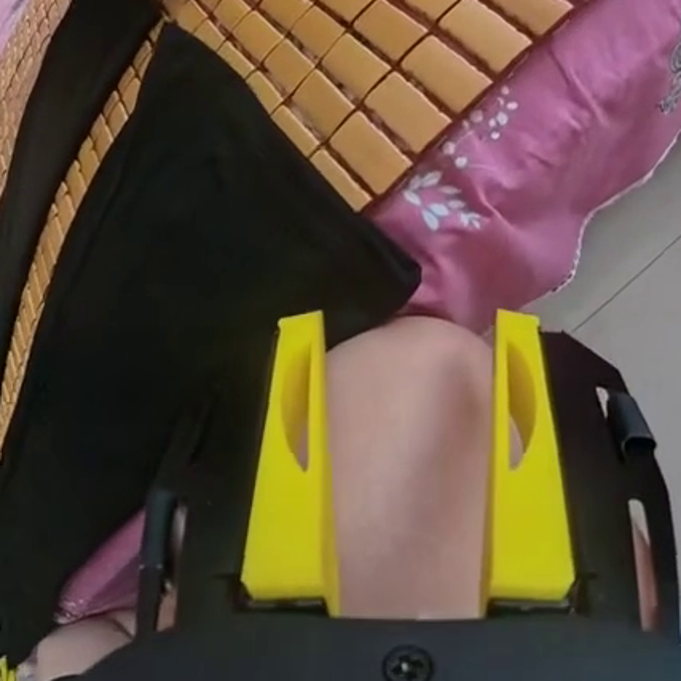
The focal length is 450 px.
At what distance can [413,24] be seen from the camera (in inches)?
7.80

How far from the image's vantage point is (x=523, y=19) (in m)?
0.17

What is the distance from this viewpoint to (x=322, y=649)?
0.158ft

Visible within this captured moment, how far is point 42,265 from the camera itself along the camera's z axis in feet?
1.46

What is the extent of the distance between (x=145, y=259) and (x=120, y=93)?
0.19 m

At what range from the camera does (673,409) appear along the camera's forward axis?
586mm

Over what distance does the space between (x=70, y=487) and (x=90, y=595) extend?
0.24 m

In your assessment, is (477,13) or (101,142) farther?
(101,142)

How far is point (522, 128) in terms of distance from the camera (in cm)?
20.2

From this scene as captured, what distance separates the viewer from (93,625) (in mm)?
610

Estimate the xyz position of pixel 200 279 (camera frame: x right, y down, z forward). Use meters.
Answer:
(-0.094, -0.039, 0.292)

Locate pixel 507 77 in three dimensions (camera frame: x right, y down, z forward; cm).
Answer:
(7.7, -12.7, 18.2)

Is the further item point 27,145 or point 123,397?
point 27,145

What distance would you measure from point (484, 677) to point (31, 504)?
24.49 inches

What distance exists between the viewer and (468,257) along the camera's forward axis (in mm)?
252

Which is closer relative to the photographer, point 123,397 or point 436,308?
point 436,308

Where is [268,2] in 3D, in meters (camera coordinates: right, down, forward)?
(-0.058, -0.233, 0.259)

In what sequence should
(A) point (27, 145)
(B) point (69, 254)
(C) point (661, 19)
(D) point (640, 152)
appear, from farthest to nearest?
1. (A) point (27, 145)
2. (B) point (69, 254)
3. (D) point (640, 152)
4. (C) point (661, 19)

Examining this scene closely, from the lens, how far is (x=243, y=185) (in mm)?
263

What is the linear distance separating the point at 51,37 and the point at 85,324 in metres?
0.46

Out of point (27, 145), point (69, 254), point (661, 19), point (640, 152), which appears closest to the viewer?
point (661, 19)

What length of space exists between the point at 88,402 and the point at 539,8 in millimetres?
440

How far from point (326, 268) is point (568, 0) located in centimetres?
18.9
